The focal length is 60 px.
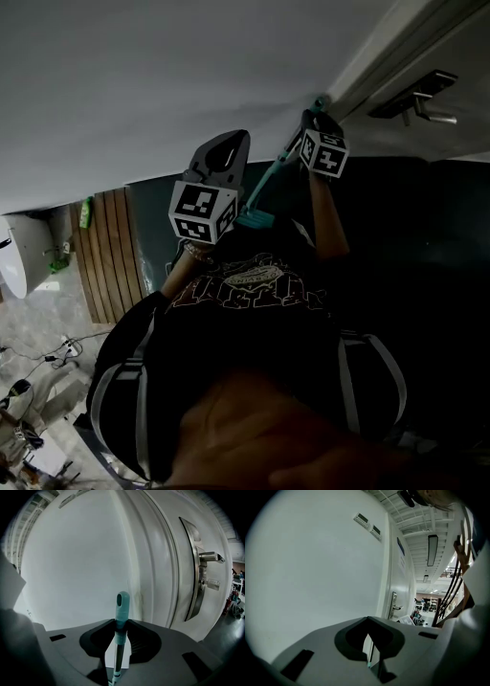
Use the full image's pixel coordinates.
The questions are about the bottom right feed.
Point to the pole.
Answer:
[370,652]

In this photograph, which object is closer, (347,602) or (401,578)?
(347,602)

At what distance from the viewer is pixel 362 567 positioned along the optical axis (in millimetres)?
226

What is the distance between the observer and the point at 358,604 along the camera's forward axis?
22.5 cm

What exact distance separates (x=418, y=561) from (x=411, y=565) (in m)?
1.00

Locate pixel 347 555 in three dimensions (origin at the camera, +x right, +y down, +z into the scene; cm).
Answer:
(-6.9, -11.5, 17.9)

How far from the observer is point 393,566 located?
16.64 inches

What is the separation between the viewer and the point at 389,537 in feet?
1.06

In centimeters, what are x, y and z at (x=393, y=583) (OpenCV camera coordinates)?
(20.5, -3.7, 43.3)

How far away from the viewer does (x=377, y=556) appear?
0.28 metres

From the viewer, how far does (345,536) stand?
163mm

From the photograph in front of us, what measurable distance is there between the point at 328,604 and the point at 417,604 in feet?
24.21

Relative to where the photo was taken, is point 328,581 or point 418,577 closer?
point 328,581

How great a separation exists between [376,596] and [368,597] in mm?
55

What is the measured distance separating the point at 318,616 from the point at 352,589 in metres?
0.14

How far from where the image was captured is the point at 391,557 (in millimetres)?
390

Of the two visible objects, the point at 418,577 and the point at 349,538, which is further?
the point at 418,577

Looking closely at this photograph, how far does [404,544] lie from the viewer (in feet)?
2.52
